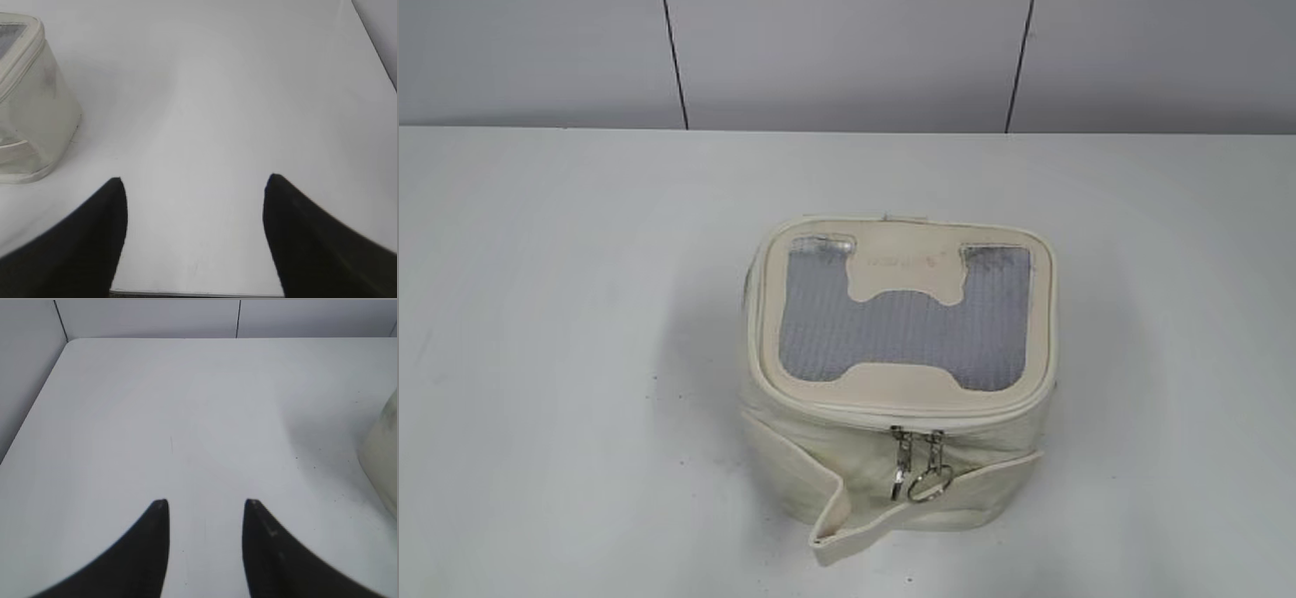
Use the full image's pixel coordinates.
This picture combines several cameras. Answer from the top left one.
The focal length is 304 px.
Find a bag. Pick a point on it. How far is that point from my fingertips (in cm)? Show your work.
Where the fingertips would meet: pixel (196, 201), depth ≈ 12.1 cm
Bag: pixel (31, 105), depth ≈ 31.5 cm
Forward = object depth - fingertip depth = 31.5 - 12.1 = 19.4 cm
Right of the fingertips ≈ -17.2 cm
Down from the fingertips ≈ -5.8 cm
Straight-line distance = √(forward² + right² + down²) = √(19.4² + (-17.2)² + (-5.8)²) = 26.6 cm
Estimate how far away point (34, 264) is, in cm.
6.7
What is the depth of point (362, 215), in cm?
34.9
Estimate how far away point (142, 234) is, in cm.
33.2
